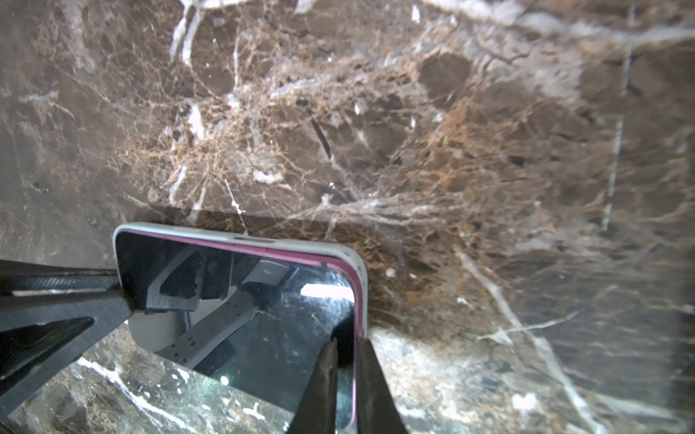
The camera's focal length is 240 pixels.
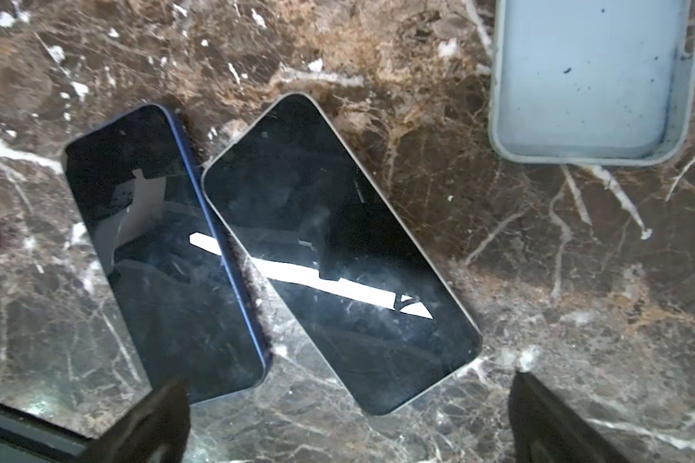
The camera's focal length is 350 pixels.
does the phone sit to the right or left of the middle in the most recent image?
left

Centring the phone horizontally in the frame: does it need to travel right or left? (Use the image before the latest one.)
right

